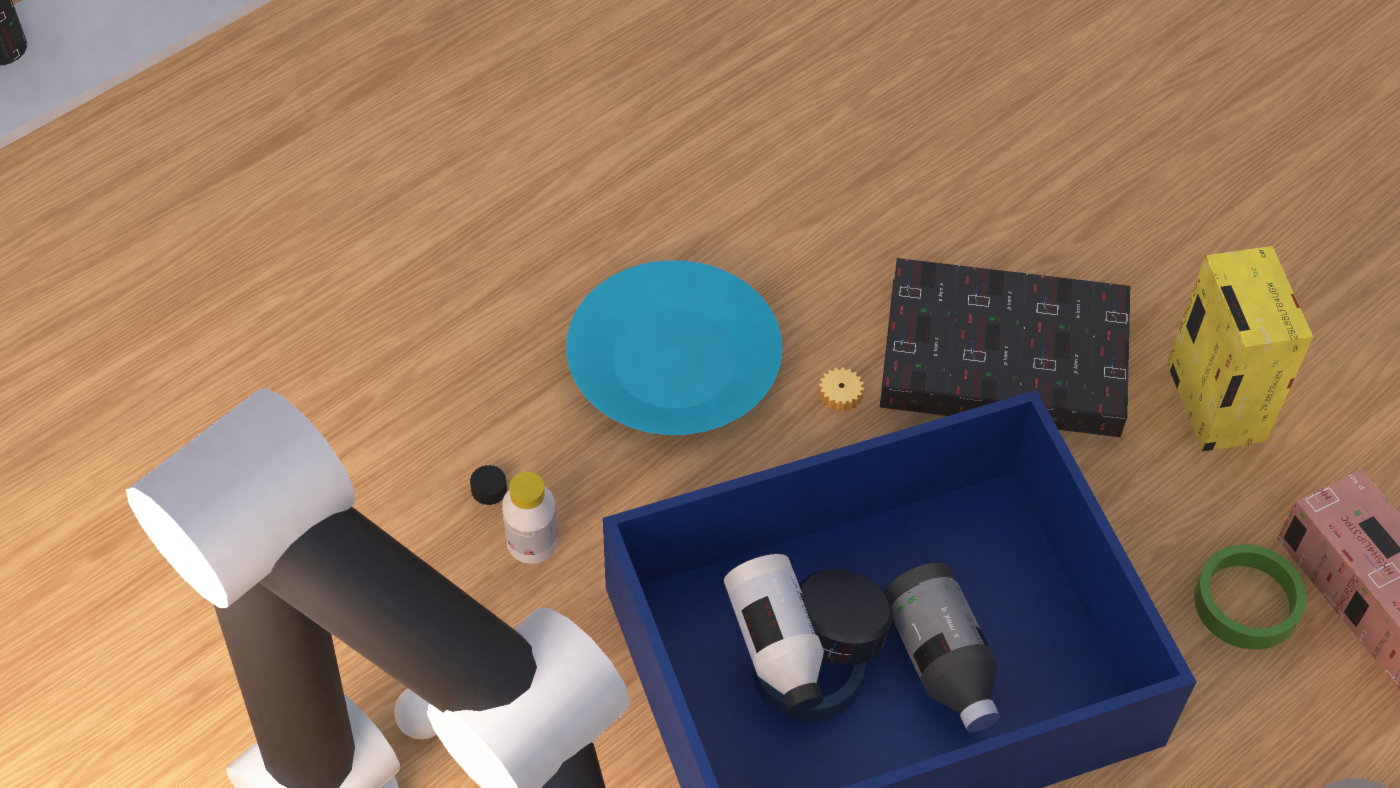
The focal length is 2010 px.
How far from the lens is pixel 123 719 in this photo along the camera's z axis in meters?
1.70

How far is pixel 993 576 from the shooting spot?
1787 millimetres

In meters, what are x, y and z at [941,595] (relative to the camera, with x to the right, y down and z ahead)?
(0.205, 0.171, 1.702)

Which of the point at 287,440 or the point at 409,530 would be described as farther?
the point at 409,530

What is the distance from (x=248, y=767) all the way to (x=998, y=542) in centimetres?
69.1

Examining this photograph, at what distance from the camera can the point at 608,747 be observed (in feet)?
5.54

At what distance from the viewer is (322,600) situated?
1204 millimetres

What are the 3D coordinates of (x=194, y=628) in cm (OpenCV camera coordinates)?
(-44.0, 20.4, 174.7)

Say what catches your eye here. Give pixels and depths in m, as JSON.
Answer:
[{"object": "plate", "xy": [674, 347], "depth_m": 1.924}]

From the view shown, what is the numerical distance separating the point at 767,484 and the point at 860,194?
1.468ft

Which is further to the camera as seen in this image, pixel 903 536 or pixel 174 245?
pixel 174 245

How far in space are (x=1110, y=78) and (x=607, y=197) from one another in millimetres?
559

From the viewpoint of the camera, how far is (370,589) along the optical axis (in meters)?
1.21

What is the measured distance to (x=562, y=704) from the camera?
1281 millimetres

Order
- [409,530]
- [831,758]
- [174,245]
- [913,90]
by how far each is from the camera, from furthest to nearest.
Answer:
1. [913,90]
2. [174,245]
3. [409,530]
4. [831,758]

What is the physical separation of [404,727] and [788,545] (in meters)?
0.38

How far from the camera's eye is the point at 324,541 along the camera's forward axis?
1.19m

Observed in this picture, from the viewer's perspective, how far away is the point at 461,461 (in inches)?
72.85
